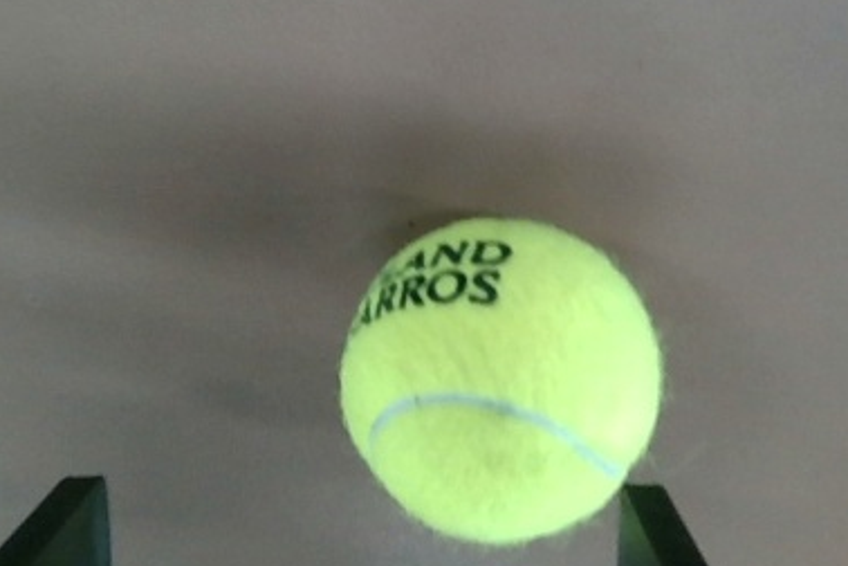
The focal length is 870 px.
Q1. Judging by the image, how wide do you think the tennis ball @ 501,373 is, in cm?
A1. Close to 6.3cm.

